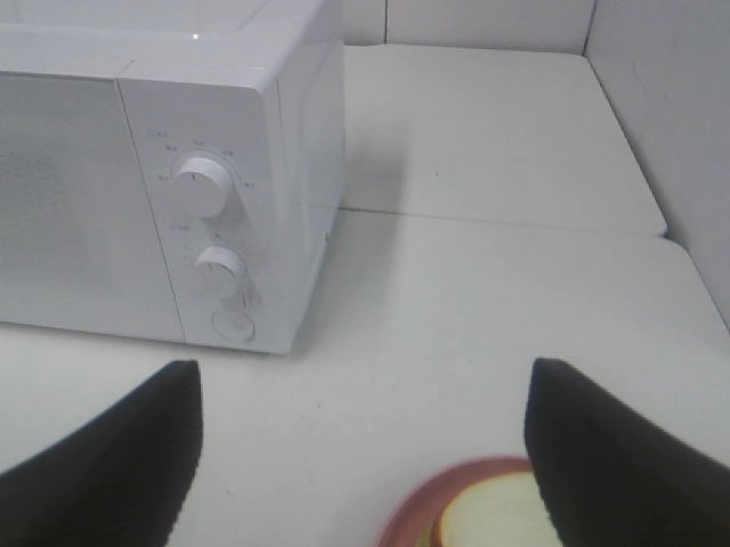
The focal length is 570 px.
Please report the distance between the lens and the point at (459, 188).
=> 72.9 cm.
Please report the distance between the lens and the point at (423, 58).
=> 107.9 cm.
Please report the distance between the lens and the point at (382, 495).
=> 40.7 cm.
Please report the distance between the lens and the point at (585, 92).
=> 96.4 cm.
